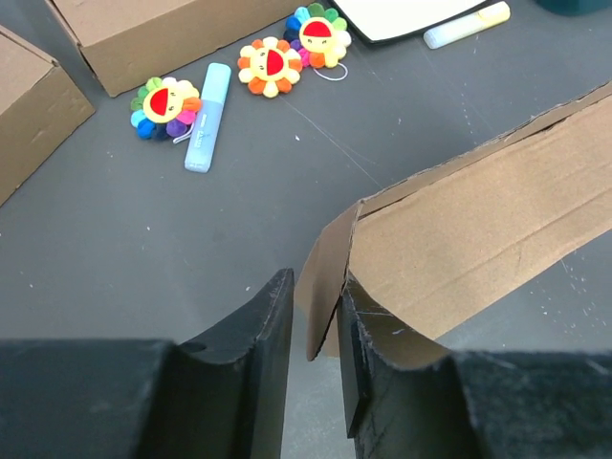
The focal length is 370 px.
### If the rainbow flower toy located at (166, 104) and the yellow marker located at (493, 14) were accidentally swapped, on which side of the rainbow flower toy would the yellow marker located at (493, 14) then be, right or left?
left

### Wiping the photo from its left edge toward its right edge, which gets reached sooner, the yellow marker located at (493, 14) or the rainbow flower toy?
the rainbow flower toy

